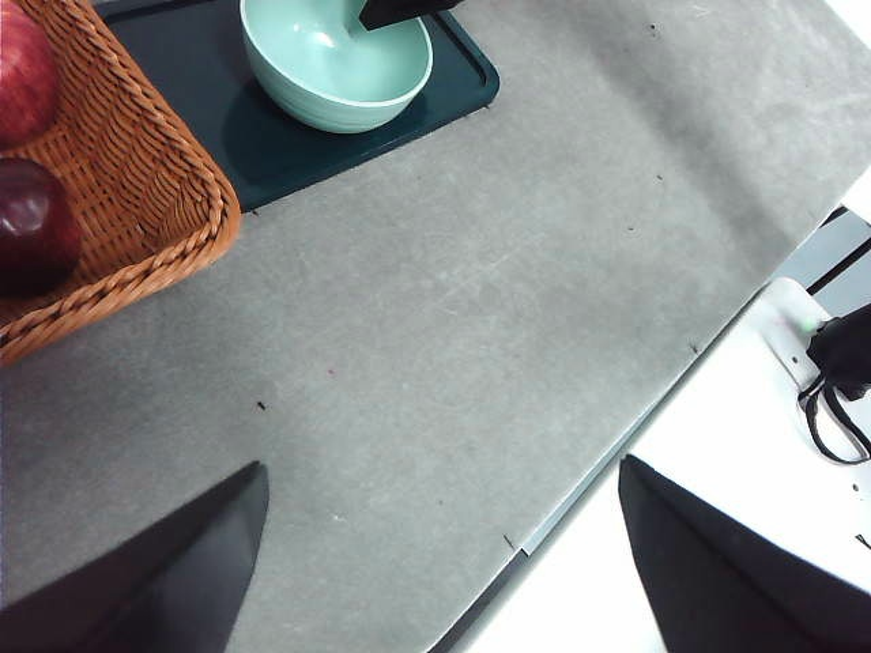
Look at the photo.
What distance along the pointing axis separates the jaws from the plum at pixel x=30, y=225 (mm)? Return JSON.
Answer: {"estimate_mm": 164}
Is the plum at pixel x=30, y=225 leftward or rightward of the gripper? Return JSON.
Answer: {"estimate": "left"}
